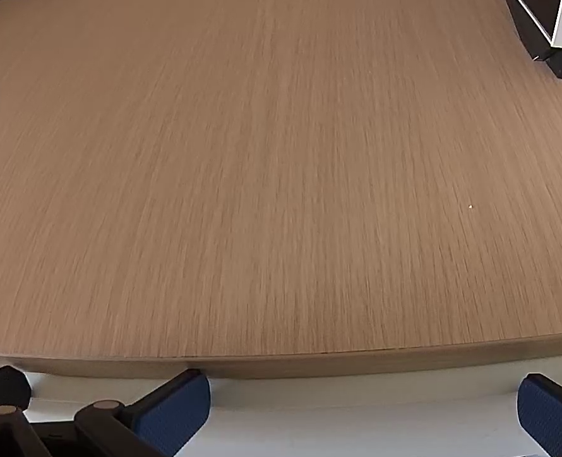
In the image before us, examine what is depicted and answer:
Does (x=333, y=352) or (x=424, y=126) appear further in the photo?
(x=424, y=126)

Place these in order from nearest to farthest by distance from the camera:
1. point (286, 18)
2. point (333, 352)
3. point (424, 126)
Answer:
point (333, 352), point (424, 126), point (286, 18)

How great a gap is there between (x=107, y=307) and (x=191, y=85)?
12.5cm

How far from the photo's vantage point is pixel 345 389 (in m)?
0.129

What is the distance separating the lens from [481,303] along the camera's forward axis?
13.6cm

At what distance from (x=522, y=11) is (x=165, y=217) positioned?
0.695 feet

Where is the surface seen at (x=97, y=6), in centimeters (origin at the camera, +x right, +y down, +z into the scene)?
(-15.7, -18.2, 33.8)

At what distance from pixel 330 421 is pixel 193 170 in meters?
0.116

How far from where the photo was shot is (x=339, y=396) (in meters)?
0.127

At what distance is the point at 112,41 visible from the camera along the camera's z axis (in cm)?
28.7

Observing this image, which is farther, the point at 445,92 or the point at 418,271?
the point at 445,92

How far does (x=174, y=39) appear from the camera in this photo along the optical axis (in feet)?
0.882

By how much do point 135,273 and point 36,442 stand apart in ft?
0.323

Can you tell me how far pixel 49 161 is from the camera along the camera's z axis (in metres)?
0.220

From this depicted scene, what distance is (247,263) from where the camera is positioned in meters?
0.161

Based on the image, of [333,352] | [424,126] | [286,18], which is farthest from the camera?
[286,18]

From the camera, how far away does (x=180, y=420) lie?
10.7cm

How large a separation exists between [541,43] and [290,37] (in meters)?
0.133

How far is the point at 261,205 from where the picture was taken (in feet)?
0.577

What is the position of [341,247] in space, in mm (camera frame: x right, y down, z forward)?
(20, 6, 159)

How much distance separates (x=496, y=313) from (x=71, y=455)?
123 millimetres

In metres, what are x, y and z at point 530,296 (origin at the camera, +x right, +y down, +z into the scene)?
(0.079, 0.021, 0.133)

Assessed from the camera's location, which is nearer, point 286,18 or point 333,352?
point 333,352
